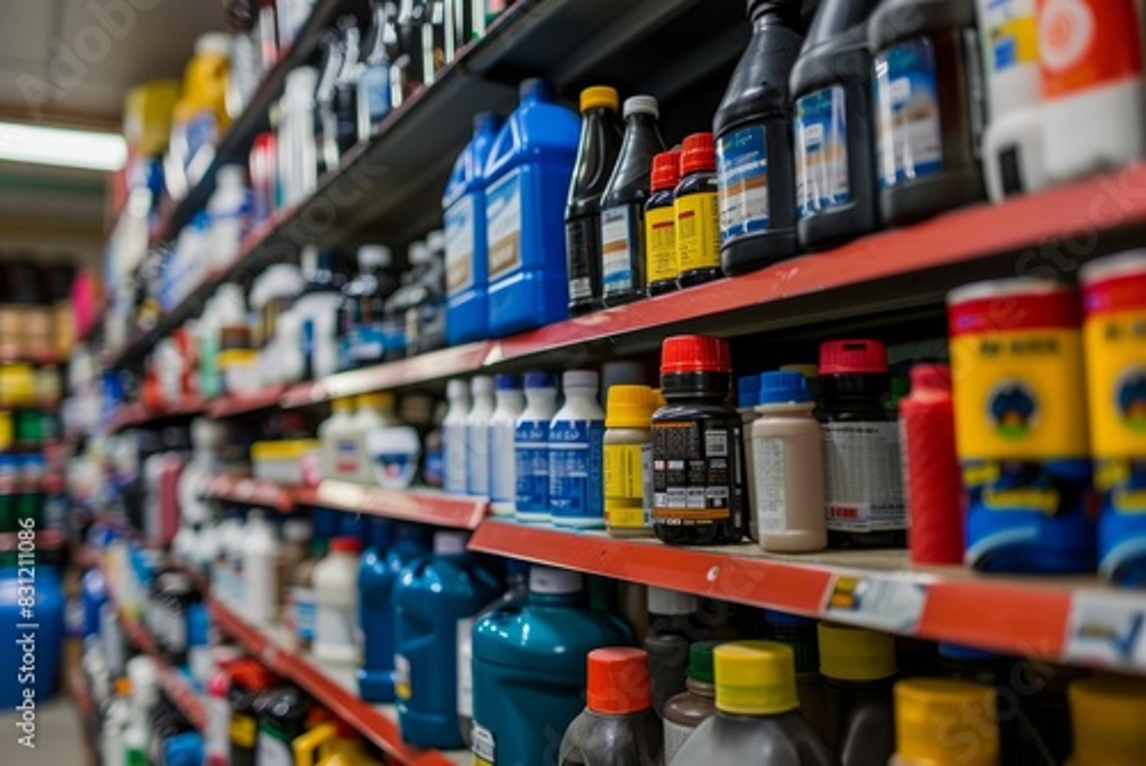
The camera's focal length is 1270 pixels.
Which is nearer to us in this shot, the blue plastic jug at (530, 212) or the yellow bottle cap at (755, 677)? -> The yellow bottle cap.
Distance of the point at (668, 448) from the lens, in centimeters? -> ~111.9 cm.
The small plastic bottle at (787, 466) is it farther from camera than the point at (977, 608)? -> Yes.
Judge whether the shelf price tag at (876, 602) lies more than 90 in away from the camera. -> No.
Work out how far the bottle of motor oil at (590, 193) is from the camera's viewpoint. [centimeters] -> ~133.5 cm.
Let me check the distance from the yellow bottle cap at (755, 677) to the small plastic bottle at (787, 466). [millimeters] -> ~175 mm.
